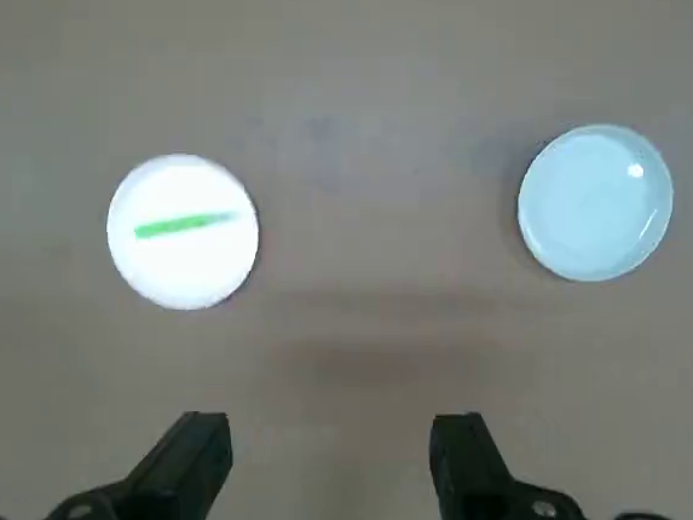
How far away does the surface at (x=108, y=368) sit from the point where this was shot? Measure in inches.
~24.3 inches.
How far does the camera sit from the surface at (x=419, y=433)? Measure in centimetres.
~60.2 centimetres.
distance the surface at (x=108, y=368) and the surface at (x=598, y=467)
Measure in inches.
~26.0 inches.
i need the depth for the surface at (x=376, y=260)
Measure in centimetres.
~58.3 centimetres.
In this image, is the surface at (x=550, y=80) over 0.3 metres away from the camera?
Yes.
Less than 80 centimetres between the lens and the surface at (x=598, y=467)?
Yes.
